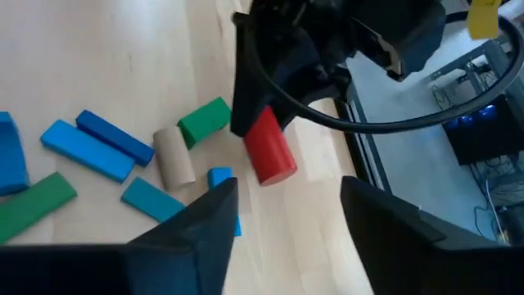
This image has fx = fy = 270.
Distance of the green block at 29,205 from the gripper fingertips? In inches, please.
8.6 inches.
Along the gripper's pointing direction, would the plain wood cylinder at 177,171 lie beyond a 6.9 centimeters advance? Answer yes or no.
Yes.
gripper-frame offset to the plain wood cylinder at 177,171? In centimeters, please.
9.4 centimeters left, then 5.9 centimeters down, then 14.2 centimeters forward.
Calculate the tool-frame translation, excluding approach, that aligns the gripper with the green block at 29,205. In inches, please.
7.6 inches left, then 2.4 inches down.
